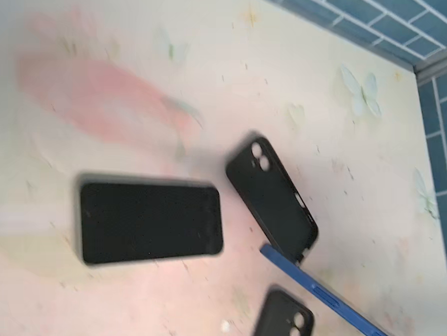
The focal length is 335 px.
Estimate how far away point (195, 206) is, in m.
0.349
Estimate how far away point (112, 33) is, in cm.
33.7
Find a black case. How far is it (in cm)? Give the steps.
Location: (272, 196)
Endpoints: (239, 145), (305, 254)
Apparent size = sqrt((305 - 239)^2 + (254 - 145)^2) = 127 px
Physical size: about 15.6 cm
Depth = focal length * physical size / apparent size = 335 * 15.6 / 127 = 41.1 cm
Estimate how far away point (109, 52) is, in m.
0.332
